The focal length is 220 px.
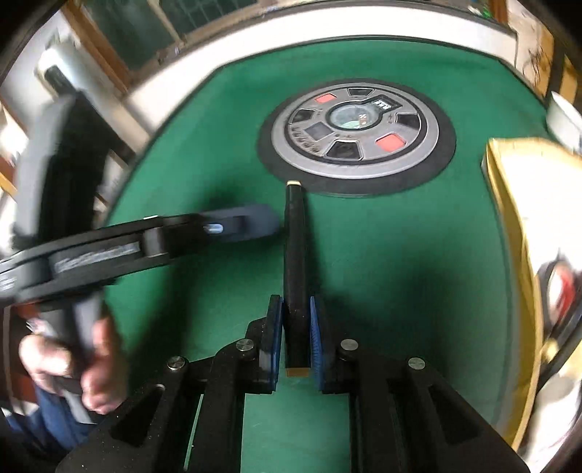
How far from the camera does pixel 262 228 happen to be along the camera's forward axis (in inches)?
5.55

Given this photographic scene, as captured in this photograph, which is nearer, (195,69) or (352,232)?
(352,232)

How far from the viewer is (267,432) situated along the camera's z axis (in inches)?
4.18

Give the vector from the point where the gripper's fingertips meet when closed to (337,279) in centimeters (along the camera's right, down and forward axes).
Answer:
(2.8, -1.5, 0.9)

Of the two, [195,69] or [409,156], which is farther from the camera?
[195,69]

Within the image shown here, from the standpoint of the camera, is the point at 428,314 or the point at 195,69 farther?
the point at 195,69

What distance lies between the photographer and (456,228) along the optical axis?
0.126m

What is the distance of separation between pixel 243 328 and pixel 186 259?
8.7 cm

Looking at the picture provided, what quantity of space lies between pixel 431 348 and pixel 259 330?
0.099 meters

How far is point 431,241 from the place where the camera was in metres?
0.128

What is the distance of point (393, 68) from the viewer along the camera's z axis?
0.781 ft

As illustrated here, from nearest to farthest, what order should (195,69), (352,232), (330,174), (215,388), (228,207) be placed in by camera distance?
1. (215,388)
2. (352,232)
3. (330,174)
4. (228,207)
5. (195,69)

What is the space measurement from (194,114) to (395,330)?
0.451 meters

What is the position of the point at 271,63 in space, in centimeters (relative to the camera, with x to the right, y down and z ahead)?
(-4.4, -40.0, 36.8)

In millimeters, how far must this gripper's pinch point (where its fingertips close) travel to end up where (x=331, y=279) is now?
30

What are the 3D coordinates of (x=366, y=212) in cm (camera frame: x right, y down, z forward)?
(5.3, -2.4, 15.3)

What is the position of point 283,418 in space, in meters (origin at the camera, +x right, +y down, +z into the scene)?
(-0.005, 0.107, 0.109)

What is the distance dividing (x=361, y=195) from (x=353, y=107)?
12.9 centimetres

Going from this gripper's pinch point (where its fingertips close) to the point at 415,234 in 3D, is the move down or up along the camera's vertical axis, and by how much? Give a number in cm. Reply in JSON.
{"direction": "up", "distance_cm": 4.4}

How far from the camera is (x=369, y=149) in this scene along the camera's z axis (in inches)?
6.89

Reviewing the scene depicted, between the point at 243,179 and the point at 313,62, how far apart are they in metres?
0.313

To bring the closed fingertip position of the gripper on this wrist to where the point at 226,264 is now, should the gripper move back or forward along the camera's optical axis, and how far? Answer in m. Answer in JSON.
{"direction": "forward", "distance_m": 0.040}

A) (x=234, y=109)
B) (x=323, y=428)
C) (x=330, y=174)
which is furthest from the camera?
(x=234, y=109)

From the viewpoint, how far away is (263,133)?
0.231m

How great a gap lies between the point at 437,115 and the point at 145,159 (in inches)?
17.95

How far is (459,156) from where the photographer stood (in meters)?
0.146

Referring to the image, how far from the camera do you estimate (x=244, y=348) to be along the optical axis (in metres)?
0.077
